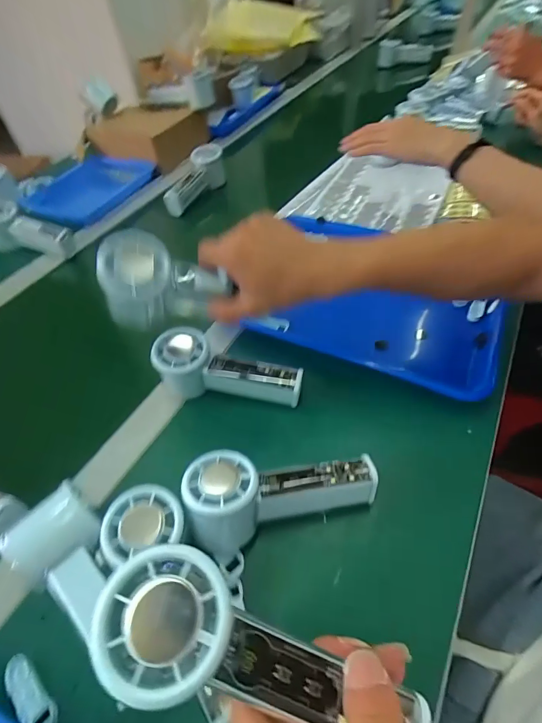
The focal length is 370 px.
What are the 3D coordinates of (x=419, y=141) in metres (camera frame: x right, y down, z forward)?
(0.191, -0.284, 0.481)

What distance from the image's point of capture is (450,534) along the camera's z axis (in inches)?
13.89

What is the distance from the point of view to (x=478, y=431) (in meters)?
0.364

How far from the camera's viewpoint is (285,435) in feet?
1.319

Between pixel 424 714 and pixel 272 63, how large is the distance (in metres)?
1.173

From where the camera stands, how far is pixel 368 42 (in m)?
1.354

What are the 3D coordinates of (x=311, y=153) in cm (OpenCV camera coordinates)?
(15.1, -77.6, 138.7)

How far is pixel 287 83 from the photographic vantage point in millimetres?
996

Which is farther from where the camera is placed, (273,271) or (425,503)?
(425,503)

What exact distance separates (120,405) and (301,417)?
0.365 metres

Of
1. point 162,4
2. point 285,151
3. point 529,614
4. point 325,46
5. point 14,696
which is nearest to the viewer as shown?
point 14,696

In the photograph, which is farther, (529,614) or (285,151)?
(285,151)

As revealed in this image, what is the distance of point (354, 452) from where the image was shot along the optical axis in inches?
15.43

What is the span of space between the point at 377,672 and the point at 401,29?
7.487 ft

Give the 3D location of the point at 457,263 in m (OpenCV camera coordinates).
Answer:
(0.154, -0.081, 0.309)

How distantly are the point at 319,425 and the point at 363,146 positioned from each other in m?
0.400

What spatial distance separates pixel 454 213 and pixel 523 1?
1.580 m

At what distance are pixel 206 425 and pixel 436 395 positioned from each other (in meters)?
0.241

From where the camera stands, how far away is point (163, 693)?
0.482 feet

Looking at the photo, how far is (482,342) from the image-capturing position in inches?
16.39

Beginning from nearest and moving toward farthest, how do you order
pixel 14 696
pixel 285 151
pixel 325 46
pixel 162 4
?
pixel 14 696 → pixel 162 4 → pixel 325 46 → pixel 285 151

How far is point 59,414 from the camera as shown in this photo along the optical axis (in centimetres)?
59.6
